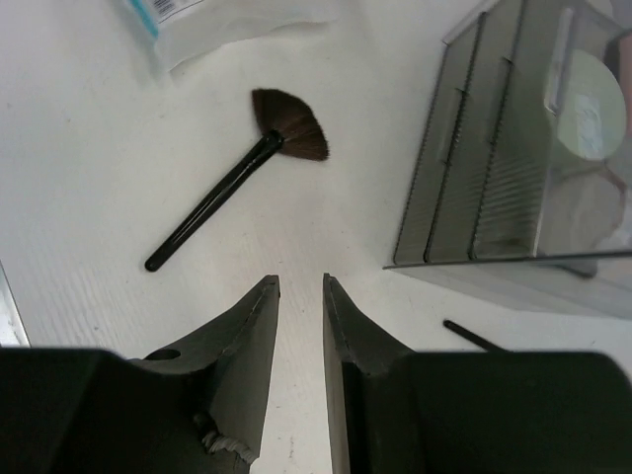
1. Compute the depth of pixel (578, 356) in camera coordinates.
3.5 centimeters from the camera.
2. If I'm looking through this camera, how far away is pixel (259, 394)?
Approximately 11.0 centimeters.
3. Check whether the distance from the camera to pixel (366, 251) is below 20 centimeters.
no
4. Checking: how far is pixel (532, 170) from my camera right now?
Around 22.5 centimeters.
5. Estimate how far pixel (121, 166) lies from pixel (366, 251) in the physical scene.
Estimated: 21.2 centimeters.
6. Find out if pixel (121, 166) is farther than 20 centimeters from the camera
yes
